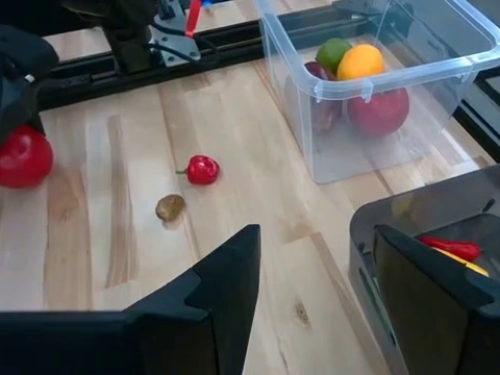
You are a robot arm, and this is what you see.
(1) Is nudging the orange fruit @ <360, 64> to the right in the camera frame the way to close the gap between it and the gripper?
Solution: no
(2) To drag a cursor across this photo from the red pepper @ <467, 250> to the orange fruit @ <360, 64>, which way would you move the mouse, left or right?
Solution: left
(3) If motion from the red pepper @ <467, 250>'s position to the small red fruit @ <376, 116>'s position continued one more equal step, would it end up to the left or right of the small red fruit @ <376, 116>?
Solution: left
